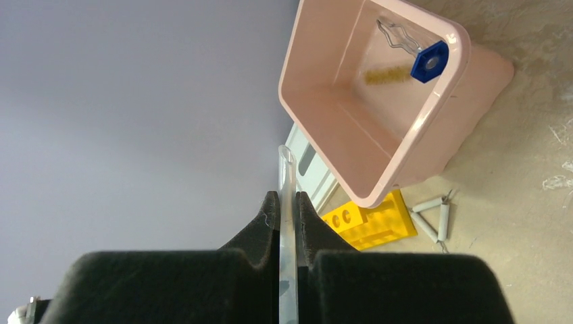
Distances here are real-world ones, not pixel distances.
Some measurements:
Prompt: how far apart point (23,189) and point (351,285)
Tell me briefly.
Response: Estimated: 758 millimetres.

Prompt: How far away does point (507,187) sit from the point where this was shot? Tell me briefly.
Response: 341 millimetres or so.

Prompt: camera to point (23,189) distance pls
Answer in a sentence.
Response: That's 570 millimetres.

Prompt: Depth of point (171,72) from the viewer? Tell me briefly.
Response: Approximately 650 millimetres.

Prompt: From where this photo was taken, how far away is point (321,213)? Tell me briefly.
Response: Roughly 702 millimetres.

